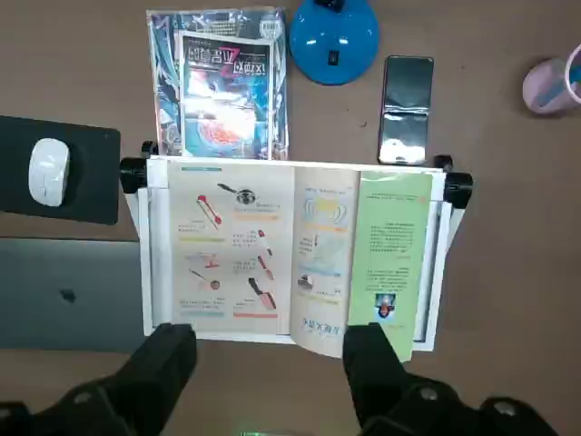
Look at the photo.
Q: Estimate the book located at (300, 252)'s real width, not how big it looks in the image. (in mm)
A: about 327 mm
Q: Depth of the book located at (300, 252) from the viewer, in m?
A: about 0.462 m
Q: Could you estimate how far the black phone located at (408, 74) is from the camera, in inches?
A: about 21.6 in
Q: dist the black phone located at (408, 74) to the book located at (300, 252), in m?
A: about 0.333 m
